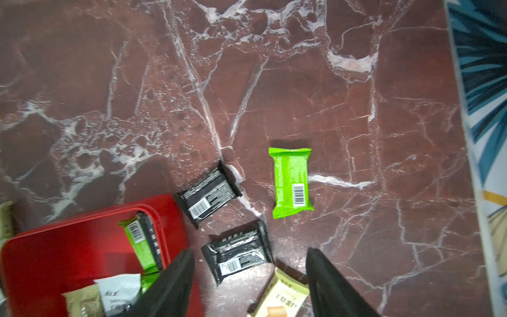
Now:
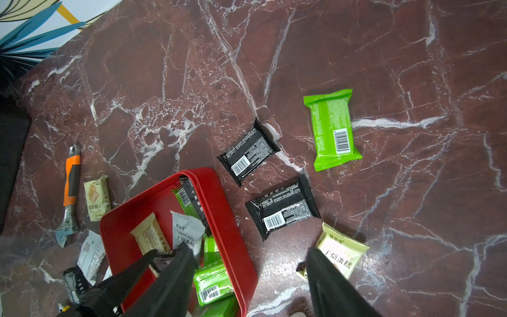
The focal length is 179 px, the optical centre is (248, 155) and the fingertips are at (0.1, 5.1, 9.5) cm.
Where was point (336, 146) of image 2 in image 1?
[293, 199]
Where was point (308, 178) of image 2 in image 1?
[266, 224]
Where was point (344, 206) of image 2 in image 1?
[295, 251]
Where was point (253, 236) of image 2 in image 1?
[206, 279]
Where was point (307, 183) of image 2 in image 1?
[264, 229]
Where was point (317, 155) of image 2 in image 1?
[276, 204]
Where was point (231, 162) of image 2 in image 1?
[189, 204]
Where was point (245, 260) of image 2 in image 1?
[195, 303]
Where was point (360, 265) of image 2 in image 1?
[304, 304]
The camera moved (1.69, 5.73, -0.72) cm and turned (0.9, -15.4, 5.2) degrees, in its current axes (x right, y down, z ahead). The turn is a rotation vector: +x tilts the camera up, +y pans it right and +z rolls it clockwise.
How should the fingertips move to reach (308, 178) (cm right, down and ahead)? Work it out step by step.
In image 1: (266, 224)
Lens distortion: small, but non-square pixels can throw off triangulation
Depth ≈ 23.5 cm
Right of the camera ≈ 7.9 cm
Down from the camera ≈ 2.8 cm
Offset = (right, down, depth) - fingertips = (7.9, 2.8, 23.5) - (0.1, 5.1, 9.5) = (7.8, -2.3, 14.0) cm
Would the fingertips close on that exact spot? no
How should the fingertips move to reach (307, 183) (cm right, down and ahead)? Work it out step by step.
In image 1: (264, 229)
Lens distortion: small
Corrected for the turn = (264, 229) rotated by (-0.9, 15.4, -5.2) degrees = (323, 233)
Parallax in y = 233 - 183 = 50 px
Pixels from centre = 233 - 155 = 78 px
Depth = (focal length * move down - pixels from centre * move ahead) / parallax = (179 * 5.73 - 78 * (-0.72)) / 50 = (1025.67 - (-56.16)) / 50 = 1081.83 / 50 = 21.6 cm
Right of the camera ≈ 7.0 cm
Down from the camera ≈ 3.1 cm
Offset = (right, down, depth) - fingertips = (7.0, 3.1, 21.6) - (0.1, 5.1, 9.5) = (6.9, -2.0, 12.1) cm
Would the fingertips close on that exact spot? no
